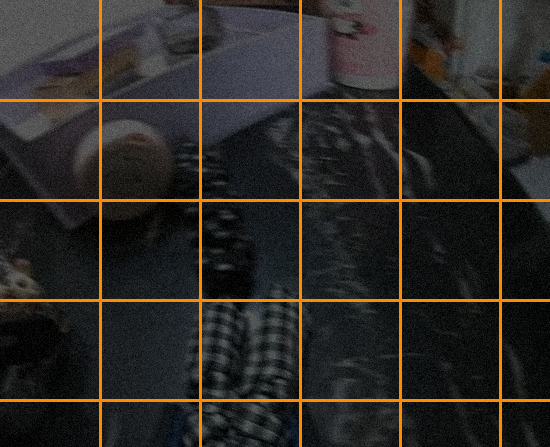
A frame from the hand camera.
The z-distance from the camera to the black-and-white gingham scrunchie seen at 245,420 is 3.9 in.
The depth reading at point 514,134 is 63.9 in.
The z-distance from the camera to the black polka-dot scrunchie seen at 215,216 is 6.4 in.
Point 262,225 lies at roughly 7.6 in from the camera.
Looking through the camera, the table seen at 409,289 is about 6.3 in away.
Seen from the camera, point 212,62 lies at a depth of 8.9 in.
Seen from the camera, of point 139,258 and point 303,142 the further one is point 303,142.
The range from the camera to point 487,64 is 71.3 in.
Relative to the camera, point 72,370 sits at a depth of 5.5 in.
